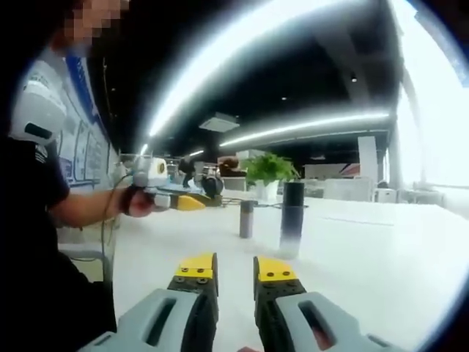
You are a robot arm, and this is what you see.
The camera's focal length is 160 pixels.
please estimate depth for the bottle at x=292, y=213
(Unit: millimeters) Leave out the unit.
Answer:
219
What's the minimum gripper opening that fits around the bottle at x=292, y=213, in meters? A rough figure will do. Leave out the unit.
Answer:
0.03
